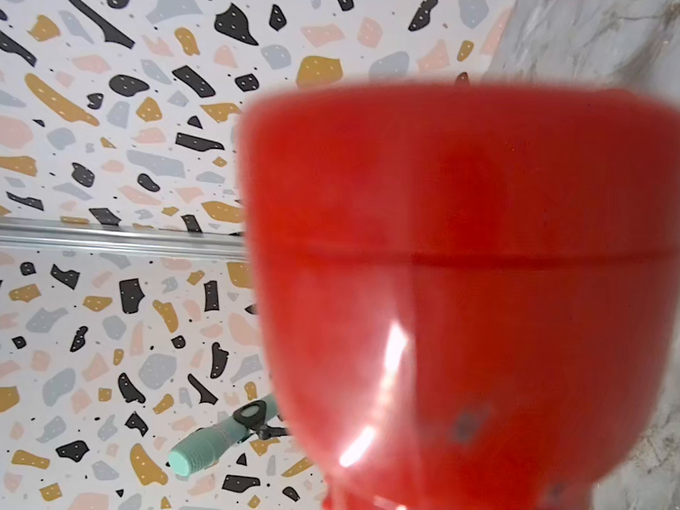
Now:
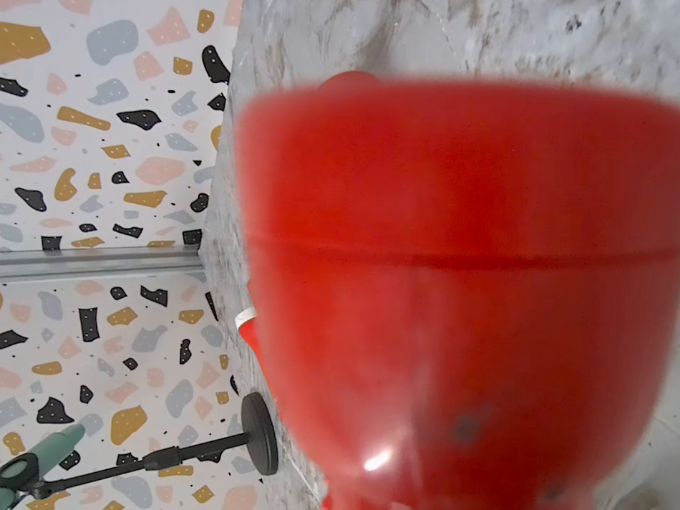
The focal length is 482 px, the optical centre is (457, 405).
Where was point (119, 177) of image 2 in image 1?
hidden
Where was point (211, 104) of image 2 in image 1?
hidden
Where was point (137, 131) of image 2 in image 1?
hidden
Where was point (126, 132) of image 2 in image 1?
hidden
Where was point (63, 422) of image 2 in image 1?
hidden
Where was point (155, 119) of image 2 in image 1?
hidden
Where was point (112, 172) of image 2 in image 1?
hidden
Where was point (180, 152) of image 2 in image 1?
hidden
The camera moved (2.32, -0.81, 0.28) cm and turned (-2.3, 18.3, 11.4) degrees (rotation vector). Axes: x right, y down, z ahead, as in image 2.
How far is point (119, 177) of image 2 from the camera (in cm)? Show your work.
Match in image 1: hidden, so can't triangulate
Depth by eye ≈ 65.3 cm
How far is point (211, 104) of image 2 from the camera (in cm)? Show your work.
Match in image 1: hidden, so can't triangulate
Depth by eye ≈ 59.5 cm
